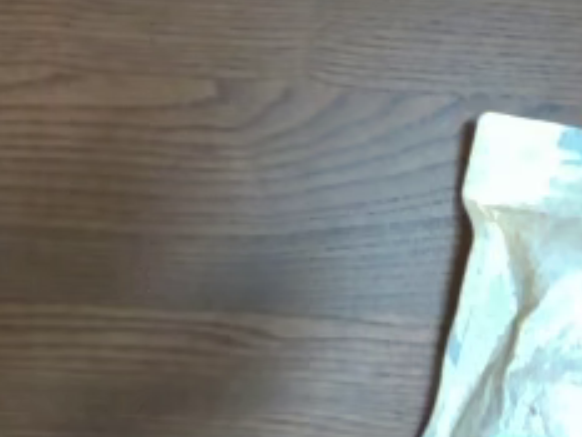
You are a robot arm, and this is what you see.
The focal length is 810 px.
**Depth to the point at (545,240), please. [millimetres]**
Its depth is about 415 millimetres.

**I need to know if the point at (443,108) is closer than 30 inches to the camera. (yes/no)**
Yes.

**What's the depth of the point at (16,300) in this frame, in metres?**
0.424 metres, roughly.

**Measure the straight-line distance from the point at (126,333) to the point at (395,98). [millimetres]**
Best guess: 189 millimetres.

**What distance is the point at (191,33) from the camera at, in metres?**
Somewhere near 0.434 metres.

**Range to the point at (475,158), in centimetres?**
Estimated at 42.3 centimetres.

